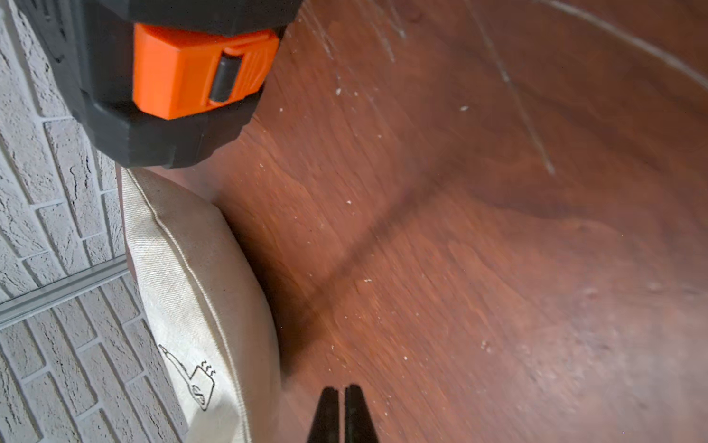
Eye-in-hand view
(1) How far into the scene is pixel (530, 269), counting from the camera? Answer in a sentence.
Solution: In camera coordinates, pixel (530, 269) has a depth of 0.107 meters.
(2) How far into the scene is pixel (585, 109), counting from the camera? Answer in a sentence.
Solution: In camera coordinates, pixel (585, 109) has a depth of 0.084 meters.
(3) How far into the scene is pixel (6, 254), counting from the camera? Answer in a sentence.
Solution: In camera coordinates, pixel (6, 254) has a depth of 0.543 meters.
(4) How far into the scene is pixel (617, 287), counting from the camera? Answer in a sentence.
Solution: In camera coordinates, pixel (617, 287) has a depth of 0.093 meters.
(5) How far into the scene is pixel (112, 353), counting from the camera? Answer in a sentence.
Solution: In camera coordinates, pixel (112, 353) has a depth of 0.705 meters.
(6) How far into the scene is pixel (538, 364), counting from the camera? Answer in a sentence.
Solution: In camera coordinates, pixel (538, 364) has a depth of 0.117 meters.
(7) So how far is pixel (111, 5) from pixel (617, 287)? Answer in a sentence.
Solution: distance from pixel (111, 5) to pixel (617, 287) is roughly 0.157 meters
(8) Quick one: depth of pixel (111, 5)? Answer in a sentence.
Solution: The estimated depth of pixel (111, 5) from the camera is 0.084 meters.
